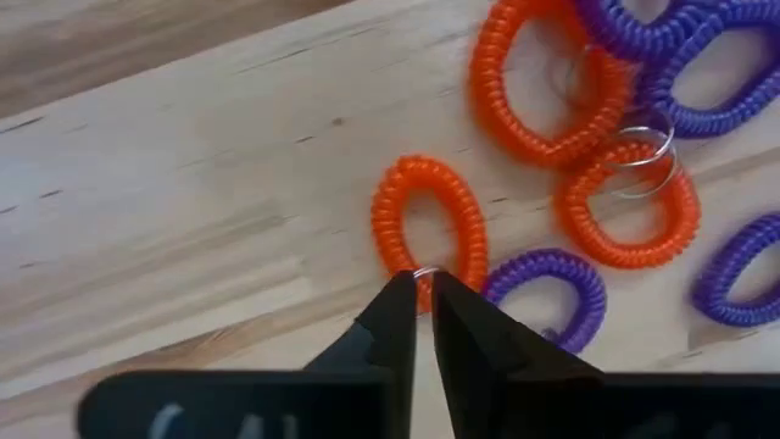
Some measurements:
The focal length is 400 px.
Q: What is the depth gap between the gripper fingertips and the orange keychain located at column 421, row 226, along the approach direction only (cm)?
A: Around 3.0 centimeters
